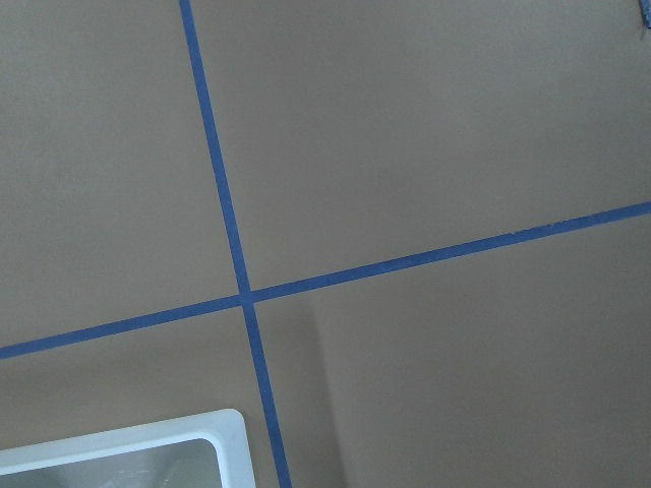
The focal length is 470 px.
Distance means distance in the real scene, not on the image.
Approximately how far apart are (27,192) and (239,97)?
20.6 centimetres

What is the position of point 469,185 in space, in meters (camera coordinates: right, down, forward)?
(0.123, -0.052, 0.405)

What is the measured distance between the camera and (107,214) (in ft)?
1.358

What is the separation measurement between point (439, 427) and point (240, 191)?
259mm

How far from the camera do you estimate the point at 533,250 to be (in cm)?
39.8

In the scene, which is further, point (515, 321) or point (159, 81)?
point (159, 81)

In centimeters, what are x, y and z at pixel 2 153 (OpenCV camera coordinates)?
(-28.9, -8.4, 42.1)

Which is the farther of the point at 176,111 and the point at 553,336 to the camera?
the point at 176,111

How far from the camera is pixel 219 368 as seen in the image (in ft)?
1.310

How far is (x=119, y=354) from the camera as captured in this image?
1.323 feet

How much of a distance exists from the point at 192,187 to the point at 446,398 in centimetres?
27.9

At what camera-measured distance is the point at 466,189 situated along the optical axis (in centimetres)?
40.5

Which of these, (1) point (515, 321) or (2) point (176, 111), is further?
(2) point (176, 111)

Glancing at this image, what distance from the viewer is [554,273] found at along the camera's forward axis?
396 millimetres

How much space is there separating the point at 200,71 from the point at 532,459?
0.433 m

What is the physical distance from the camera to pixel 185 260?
0.408m

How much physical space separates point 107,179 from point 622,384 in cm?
46.9

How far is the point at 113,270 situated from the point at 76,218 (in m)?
0.058

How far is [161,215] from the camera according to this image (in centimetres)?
41.2

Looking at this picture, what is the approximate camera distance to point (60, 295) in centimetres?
40.9

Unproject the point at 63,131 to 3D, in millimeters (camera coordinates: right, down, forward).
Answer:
(-234, -103, 421)
